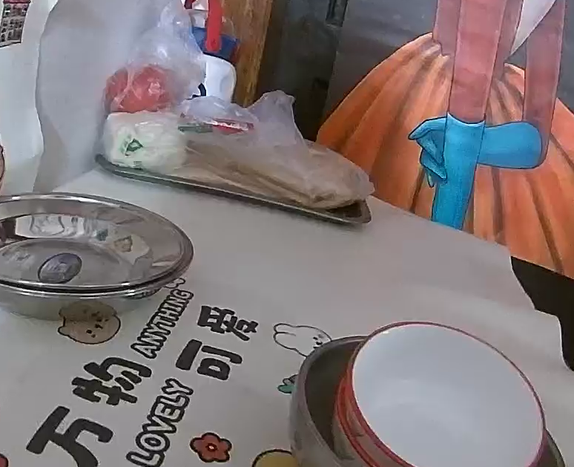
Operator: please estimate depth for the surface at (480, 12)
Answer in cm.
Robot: 91.0 cm.
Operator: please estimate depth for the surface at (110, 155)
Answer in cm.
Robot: 56.9 cm.
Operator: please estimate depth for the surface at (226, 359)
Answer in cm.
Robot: 30.6 cm.
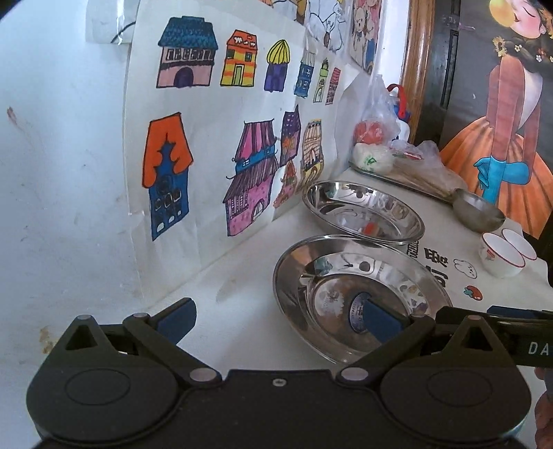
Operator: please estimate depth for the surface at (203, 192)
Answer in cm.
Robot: 19.3 cm.
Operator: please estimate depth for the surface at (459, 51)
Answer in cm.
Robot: 56.0 cm.
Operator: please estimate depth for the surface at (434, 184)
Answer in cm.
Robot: 48.5 cm.
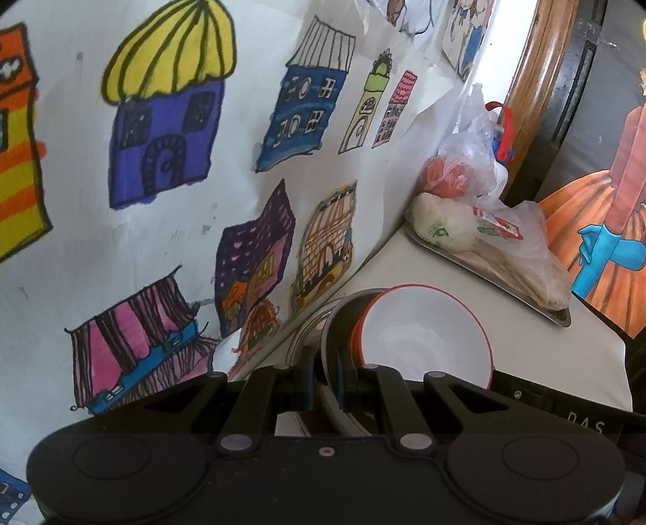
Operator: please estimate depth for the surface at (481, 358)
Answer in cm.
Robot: 16.6 cm.
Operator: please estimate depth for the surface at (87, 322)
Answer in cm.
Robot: 6.8 cm.
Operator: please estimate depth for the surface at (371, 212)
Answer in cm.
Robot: 26.4 cm.
